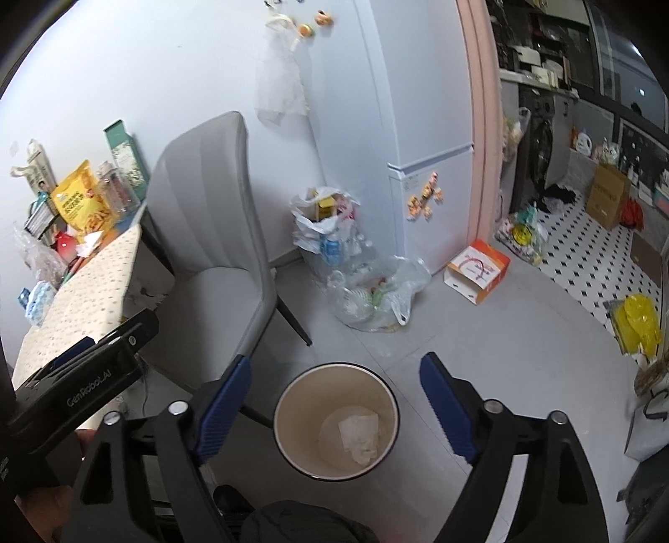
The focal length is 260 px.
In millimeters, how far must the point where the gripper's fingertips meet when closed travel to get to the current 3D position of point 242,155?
544

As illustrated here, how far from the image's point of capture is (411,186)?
768mm

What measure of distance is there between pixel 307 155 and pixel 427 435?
1.25m

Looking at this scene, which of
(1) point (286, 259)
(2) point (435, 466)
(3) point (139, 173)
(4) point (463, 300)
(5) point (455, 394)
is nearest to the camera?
(5) point (455, 394)

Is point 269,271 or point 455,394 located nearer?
point 455,394

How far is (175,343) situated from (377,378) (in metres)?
0.55

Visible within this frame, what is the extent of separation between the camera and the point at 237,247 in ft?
2.32

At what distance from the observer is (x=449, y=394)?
0.263ft

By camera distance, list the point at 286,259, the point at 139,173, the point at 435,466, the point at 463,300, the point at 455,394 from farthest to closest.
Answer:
the point at 286,259
the point at 463,300
the point at 139,173
the point at 435,466
the point at 455,394

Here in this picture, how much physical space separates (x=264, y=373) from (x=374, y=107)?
1055mm

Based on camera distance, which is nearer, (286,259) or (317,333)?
(317,333)

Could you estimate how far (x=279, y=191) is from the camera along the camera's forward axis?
113.7cm

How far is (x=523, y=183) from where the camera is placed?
3.568 feet

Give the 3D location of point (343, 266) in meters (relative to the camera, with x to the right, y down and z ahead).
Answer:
(0.039, -0.081, 1.016)

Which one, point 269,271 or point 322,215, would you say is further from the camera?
point 322,215

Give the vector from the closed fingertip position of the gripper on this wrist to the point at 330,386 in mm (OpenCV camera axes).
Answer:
(-10, 198, 441)

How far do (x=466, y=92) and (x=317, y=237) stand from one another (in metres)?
0.84

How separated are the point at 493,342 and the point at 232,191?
1.04 meters

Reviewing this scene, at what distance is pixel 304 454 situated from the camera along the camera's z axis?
1.599ft

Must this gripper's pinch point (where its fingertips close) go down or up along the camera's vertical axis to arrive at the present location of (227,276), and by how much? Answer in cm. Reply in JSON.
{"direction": "up", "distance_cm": 6.8}

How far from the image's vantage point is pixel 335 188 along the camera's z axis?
1147mm

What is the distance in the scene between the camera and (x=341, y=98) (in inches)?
27.61

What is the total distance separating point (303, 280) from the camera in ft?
4.38

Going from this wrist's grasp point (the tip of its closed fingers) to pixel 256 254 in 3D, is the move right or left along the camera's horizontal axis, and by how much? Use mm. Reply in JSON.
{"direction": "left", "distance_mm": 193}

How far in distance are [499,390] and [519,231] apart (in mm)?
836

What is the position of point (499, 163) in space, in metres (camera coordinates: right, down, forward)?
(0.696, -0.522, 0.828)

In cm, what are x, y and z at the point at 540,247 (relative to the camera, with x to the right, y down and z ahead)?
(108.0, -20.5, 101.5)
